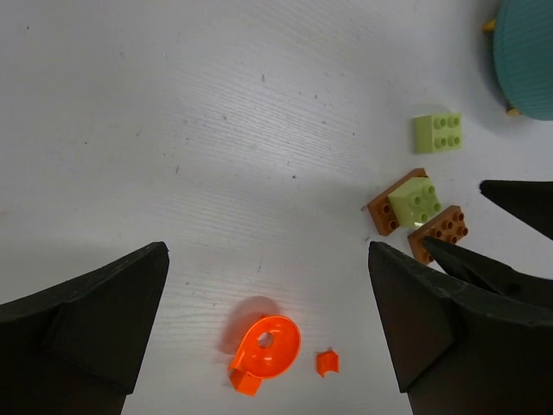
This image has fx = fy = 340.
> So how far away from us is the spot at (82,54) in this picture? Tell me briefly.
7.5 inches or so.
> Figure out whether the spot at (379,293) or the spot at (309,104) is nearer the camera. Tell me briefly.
That would be the spot at (379,293).
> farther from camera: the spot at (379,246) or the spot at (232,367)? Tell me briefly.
The spot at (232,367) is the farther one.
